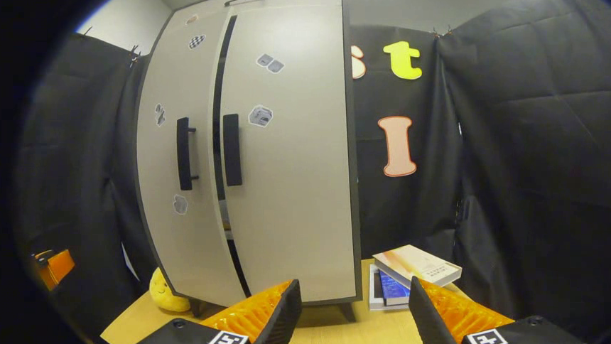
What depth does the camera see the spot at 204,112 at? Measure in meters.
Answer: 0.381 m.
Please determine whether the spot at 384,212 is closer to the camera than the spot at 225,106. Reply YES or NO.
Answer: NO.
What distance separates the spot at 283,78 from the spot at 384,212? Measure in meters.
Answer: 0.747 m.
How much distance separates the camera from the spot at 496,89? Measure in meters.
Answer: 0.589 m.
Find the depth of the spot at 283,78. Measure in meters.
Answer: 0.389 m.
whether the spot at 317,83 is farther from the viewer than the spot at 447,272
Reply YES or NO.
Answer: NO.
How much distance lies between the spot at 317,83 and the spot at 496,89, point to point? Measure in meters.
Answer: 0.740 m.
